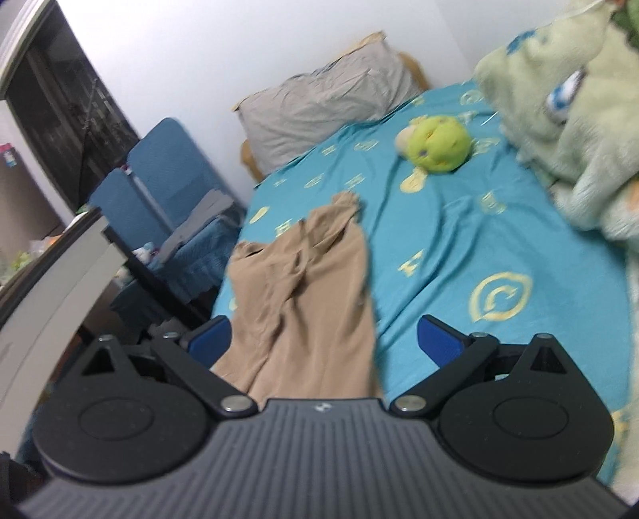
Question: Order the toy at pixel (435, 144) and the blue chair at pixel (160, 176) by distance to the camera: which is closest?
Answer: the toy

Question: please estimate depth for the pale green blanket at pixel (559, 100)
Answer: 7.8 inches

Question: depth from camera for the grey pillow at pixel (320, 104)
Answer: 37.9 inches

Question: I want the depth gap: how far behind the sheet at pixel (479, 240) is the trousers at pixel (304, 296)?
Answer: 2.4 inches

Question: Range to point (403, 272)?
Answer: 14.2 inches

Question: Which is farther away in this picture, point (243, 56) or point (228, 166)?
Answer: point (228, 166)

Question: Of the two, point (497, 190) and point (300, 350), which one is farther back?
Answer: point (497, 190)

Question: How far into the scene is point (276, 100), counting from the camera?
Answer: 39.3 inches

